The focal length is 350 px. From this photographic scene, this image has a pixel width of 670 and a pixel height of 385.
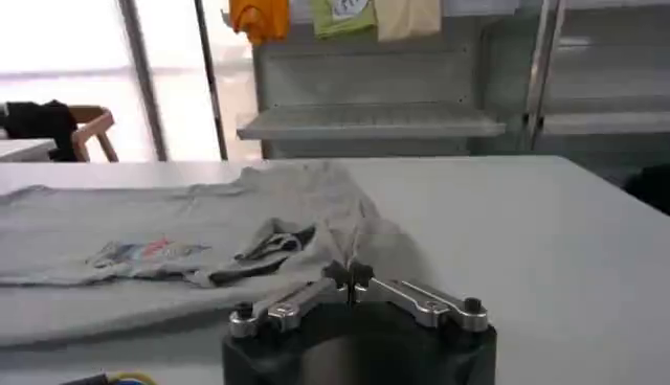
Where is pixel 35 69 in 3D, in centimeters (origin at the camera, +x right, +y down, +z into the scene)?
(-163.3, -69.6, 184.4)

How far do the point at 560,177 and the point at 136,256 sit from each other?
58.7 cm

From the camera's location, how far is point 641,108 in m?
1.264

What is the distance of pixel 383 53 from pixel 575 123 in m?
0.736

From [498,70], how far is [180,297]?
4.715 ft

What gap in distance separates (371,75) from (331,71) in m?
0.167

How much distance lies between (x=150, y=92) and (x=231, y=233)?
175.1cm

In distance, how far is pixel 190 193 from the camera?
1.680ft

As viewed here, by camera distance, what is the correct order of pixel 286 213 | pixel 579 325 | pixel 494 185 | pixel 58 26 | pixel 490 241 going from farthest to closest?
pixel 58 26 > pixel 494 185 > pixel 286 213 > pixel 490 241 > pixel 579 325

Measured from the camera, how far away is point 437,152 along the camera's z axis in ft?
4.958

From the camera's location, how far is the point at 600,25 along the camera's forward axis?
1.275 metres

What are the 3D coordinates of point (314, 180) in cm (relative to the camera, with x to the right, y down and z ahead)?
(-3.8, -2.9, 53.3)

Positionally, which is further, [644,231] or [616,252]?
[644,231]

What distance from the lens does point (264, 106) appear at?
152.5 centimetres

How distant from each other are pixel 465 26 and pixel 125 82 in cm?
169.3

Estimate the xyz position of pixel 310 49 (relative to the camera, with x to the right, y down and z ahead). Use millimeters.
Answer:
(-117, -611, 1415)

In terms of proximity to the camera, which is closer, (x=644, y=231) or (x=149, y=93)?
(x=644, y=231)

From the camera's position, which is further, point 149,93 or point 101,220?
point 149,93

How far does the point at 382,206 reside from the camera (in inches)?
18.09

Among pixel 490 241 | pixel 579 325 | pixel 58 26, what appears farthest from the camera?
pixel 58 26

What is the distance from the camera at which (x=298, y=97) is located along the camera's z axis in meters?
1.500

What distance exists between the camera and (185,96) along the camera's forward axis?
5.861ft

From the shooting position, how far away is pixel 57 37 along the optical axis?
1765 millimetres
